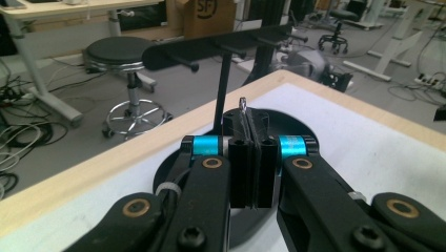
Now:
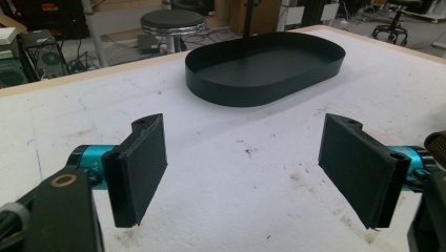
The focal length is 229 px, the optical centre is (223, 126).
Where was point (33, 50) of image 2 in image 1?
out of view
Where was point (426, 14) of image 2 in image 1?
[359, 22]
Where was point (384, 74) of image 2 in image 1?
[354, 158]
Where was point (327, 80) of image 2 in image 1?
hidden
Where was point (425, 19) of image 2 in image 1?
[359, 26]
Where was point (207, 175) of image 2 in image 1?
out of view
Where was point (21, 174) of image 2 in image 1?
out of view
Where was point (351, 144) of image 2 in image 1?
on the gripper
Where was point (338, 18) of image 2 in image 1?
[287, 25]
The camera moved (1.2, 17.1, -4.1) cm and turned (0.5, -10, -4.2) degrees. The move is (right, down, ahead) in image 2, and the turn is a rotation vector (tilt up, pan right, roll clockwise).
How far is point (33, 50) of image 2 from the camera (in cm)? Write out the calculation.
Match in image 1: out of view, so can't triangulate
Depth: about 123.3 cm
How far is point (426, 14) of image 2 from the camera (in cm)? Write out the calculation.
Match in image 1: (359, 22)
Lens distortion: small
With the camera's turn undone = (359, 22) rotated by (-0.5, 10, 4.2) degrees = (428, 24)
Shift in y = 24 - 14 = 10 px
Pixels from centre = 24 - 126 = -102 px
Depth = (focal length * move down - pixels from centre * move ahead) / shift = (229 * 17.1 - (-102) * (-4.1)) / 10 = (3915.9 - 418.2) / 10 = 3497.7 / 10 = 349.8 cm
